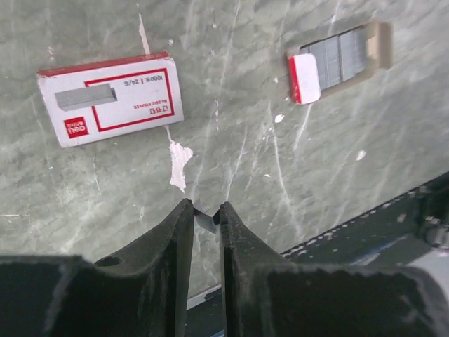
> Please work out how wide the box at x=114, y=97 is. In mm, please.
39
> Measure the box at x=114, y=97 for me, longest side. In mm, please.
68
